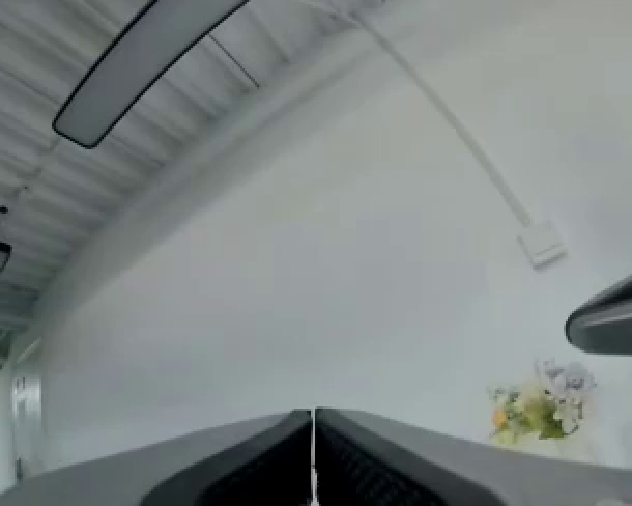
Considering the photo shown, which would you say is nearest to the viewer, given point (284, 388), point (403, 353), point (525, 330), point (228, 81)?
point (525, 330)

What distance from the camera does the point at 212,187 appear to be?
4.523 ft

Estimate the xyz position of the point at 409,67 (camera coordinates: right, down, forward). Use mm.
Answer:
(342, -687, 1037)

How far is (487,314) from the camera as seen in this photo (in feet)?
2.279

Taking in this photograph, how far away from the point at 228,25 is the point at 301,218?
92.3 centimetres

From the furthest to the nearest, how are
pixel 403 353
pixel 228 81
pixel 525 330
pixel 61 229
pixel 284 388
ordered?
pixel 61 229, pixel 228 81, pixel 284 388, pixel 403 353, pixel 525 330

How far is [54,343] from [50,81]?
5.942 feet

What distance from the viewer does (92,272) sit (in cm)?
180.0

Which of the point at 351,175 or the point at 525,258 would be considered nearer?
the point at 525,258

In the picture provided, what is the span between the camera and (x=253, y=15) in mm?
1149

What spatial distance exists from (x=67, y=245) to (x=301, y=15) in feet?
7.189

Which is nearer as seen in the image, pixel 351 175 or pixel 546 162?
pixel 546 162

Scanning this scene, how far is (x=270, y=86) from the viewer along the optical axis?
4.634 feet

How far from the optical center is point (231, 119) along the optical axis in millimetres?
1481

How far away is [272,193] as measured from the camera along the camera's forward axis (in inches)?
46.10

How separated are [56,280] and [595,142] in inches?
129.33

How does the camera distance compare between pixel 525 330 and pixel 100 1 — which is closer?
pixel 525 330

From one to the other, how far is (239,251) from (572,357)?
108.1 cm

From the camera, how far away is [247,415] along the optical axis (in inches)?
37.04

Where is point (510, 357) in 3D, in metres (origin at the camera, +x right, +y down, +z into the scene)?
(0.452, 0.243, 0.637)

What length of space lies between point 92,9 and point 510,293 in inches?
67.75

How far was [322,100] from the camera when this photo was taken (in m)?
1.200

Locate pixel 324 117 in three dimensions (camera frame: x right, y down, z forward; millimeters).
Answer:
(31, -529, 1164)
